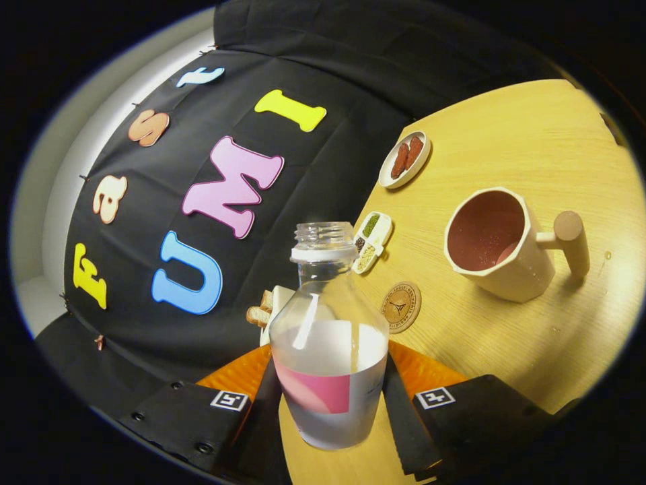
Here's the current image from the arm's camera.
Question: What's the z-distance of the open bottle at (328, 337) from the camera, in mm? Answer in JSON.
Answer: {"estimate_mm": 89}

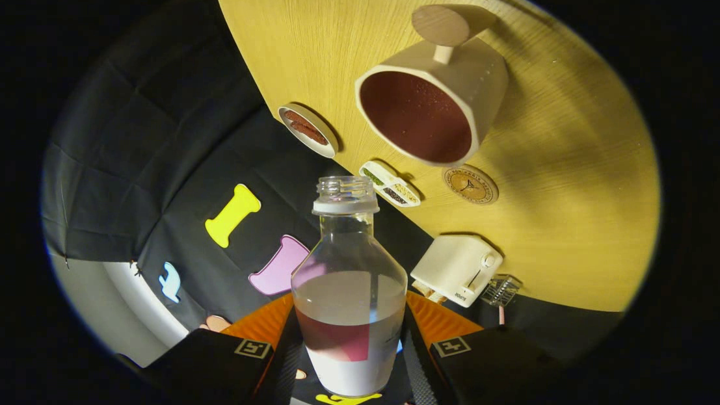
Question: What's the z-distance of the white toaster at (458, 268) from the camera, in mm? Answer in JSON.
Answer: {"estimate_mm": 370}

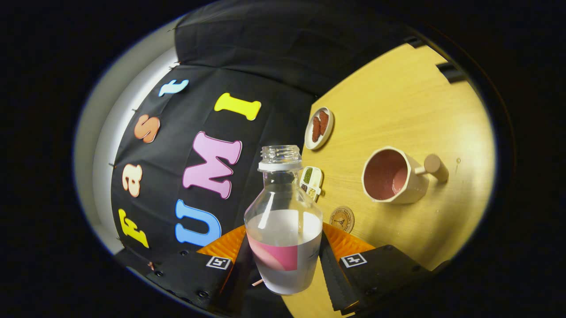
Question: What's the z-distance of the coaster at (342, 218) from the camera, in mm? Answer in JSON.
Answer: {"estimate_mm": 335}

